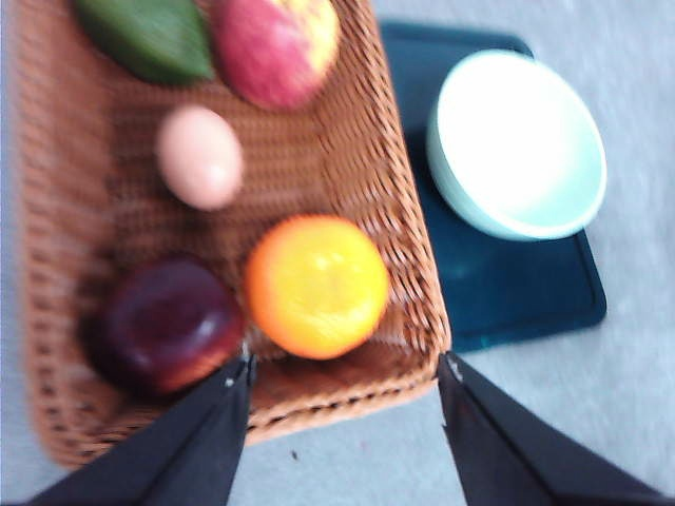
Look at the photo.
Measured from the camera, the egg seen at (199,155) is 10.1 in away.
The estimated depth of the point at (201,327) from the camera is 8.5 in.
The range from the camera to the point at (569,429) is 13.9 in.
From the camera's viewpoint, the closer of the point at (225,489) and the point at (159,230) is the point at (225,489).
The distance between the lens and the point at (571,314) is 14.9 in.
